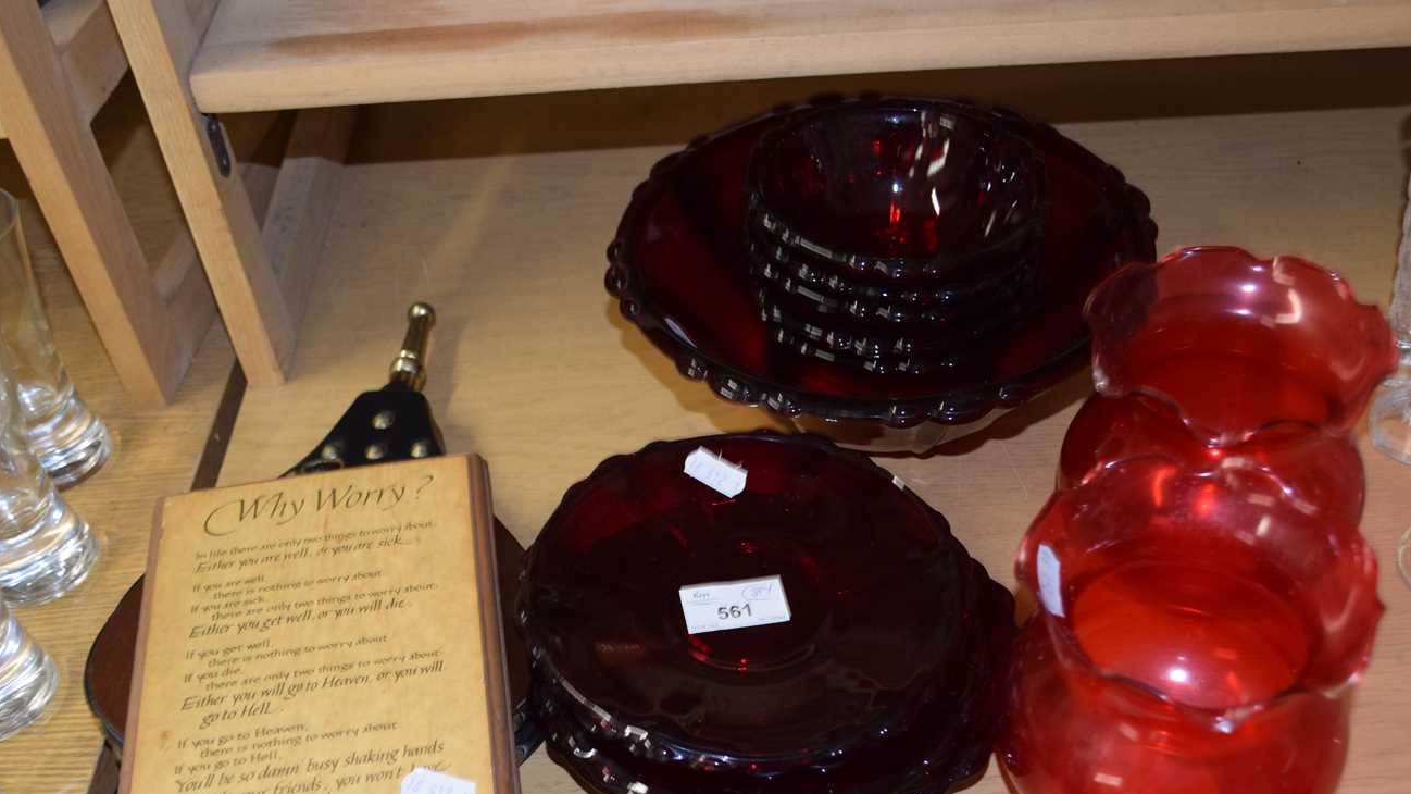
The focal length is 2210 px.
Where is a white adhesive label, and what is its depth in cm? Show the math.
Position in the image: (733, 604)
Opposite edges: (684, 608), (785, 598)
Size in the image = √((785 - 684)² + (608 - 598)²) = 101 px
Actual size ≈ 4.1 cm
Distance = focal length × actual size / size in the image = 2210 × 4.1 / 101 = 89.7 cm
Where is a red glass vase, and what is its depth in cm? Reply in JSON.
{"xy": [1185, 669], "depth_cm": 83.6}
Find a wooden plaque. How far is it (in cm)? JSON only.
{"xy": [315, 695], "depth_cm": 83.6}
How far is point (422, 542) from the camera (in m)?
0.880
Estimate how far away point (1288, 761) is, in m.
0.783
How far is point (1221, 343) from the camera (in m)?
0.907
